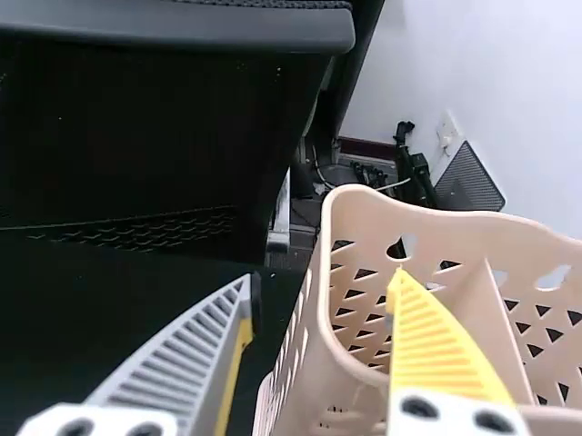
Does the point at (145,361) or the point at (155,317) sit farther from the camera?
the point at (155,317)
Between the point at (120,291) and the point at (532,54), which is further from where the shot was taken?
the point at (532,54)
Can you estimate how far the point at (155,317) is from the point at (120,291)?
approximately 2.9 centimeters
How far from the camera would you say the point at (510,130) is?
approximately 114.7 centimeters
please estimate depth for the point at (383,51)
approximately 150.8 centimeters
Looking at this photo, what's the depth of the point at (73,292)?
approximately 25.9 centimeters
